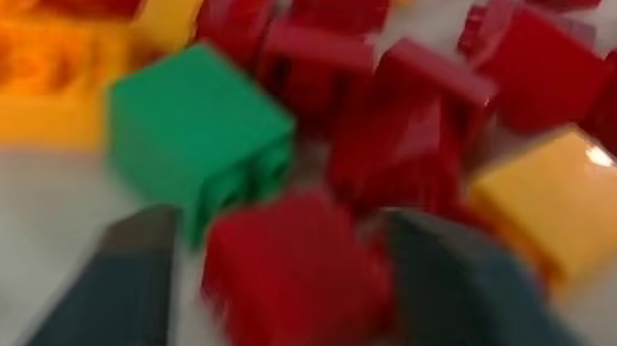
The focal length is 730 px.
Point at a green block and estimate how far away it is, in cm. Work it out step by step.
Pixel: (202, 141)
Endpoints: (141, 195), (251, 81)
Span in pixels = √((251 - 141)² + (195 - 81)²) = 158 px
Physical span ≈ 4.1 cm
Depth = focal length × physical span / span in pixels = 730 × 4.1 / 158 = 18.9 cm
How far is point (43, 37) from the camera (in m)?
0.20
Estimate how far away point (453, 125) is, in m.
0.19
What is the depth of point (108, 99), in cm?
18.3
